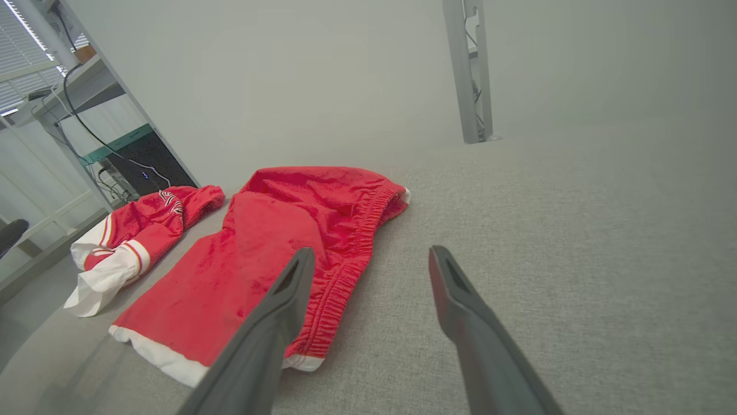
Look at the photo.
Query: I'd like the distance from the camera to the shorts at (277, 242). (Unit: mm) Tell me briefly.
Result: Measured from the camera, the shorts at (277, 242) is 217 millimeters away.
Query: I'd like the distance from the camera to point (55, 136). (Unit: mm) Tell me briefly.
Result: Measured from the camera, point (55, 136) is 1211 millimeters away.
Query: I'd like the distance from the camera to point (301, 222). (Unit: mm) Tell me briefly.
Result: Measured from the camera, point (301, 222) is 230 millimeters away.
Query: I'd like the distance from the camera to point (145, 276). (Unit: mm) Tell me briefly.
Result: Measured from the camera, point (145, 276) is 377 millimeters away.
